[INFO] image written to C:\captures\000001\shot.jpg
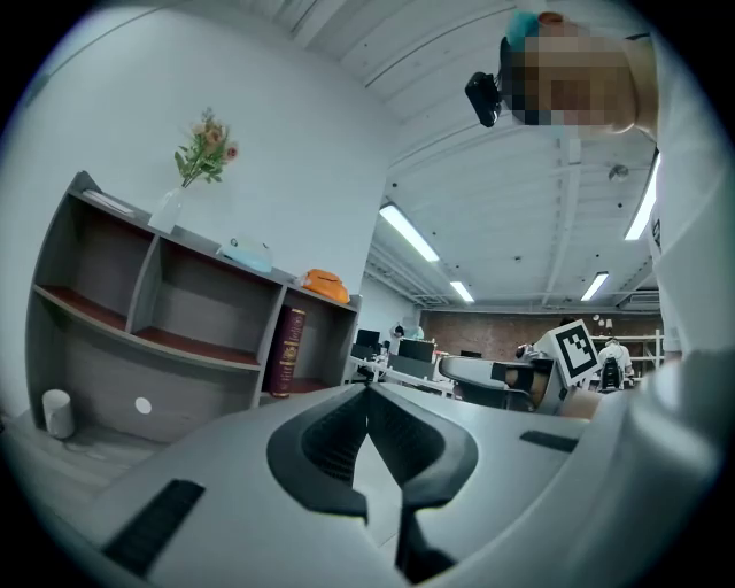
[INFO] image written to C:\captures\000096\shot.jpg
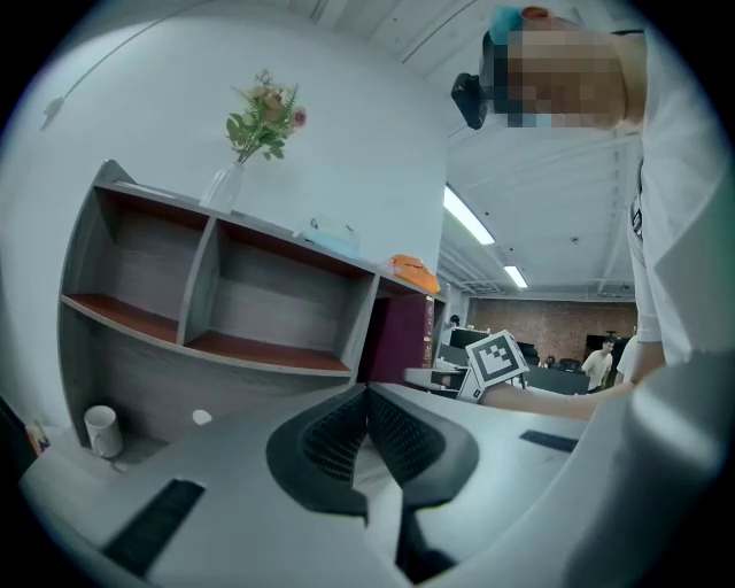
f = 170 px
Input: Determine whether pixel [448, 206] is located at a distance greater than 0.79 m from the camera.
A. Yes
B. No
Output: A. Yes
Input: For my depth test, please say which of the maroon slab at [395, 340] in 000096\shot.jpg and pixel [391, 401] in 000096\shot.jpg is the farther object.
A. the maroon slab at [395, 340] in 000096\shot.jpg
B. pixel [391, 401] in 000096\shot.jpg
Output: A. the maroon slab at [395, 340] in 000096\shot.jpg
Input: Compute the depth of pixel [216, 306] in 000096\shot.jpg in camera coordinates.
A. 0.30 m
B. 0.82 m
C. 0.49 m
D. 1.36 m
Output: A. 0.30 m
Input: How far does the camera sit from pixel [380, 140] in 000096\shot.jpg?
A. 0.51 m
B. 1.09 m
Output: A. 0.51 m
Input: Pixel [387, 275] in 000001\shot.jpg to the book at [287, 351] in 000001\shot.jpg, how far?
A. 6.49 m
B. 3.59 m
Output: B. 3.59 m
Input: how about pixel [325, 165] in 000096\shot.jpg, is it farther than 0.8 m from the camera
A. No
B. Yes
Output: A. No
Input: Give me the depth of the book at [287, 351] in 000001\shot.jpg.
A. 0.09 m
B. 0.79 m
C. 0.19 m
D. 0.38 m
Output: D. 0.38 m
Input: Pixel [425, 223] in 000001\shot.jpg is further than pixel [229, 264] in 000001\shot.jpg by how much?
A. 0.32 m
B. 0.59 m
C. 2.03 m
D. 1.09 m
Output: C. 2.03 m
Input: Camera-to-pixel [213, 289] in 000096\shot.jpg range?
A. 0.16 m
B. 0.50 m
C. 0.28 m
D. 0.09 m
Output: C. 0.28 m
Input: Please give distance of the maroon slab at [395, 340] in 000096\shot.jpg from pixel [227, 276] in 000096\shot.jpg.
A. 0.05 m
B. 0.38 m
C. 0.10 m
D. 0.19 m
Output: B. 0.38 m
